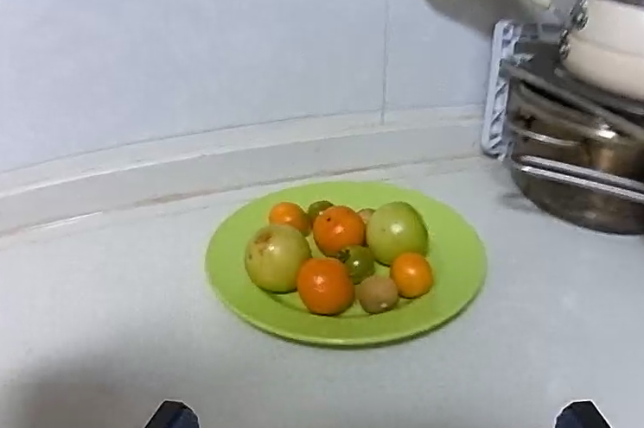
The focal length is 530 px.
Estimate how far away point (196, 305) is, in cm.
38.0
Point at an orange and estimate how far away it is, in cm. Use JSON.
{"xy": [323, 281], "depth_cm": 35.3}
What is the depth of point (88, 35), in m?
0.405
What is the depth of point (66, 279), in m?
0.396
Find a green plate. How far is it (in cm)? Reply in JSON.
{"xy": [457, 250], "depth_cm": 42.5}
